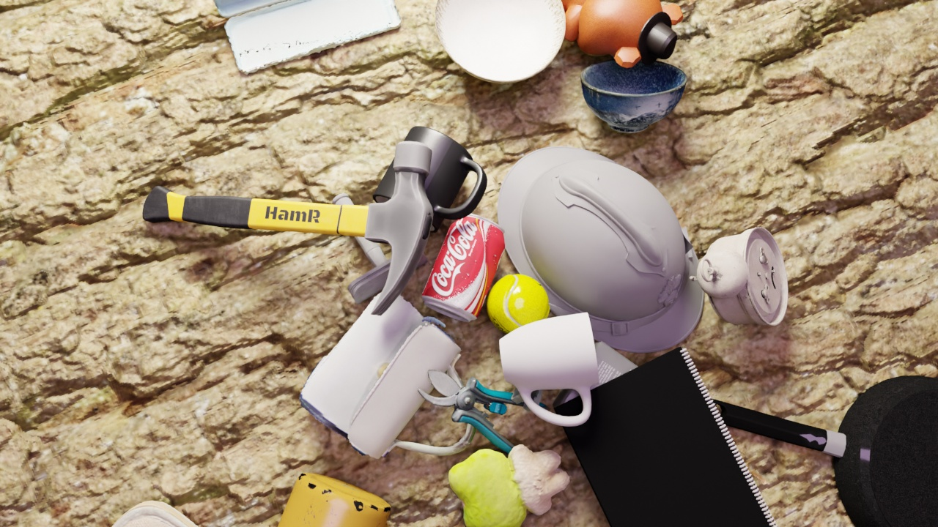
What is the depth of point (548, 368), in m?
0.63
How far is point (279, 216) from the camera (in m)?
0.67
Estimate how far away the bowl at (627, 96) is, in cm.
75.6
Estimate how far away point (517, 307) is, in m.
0.68
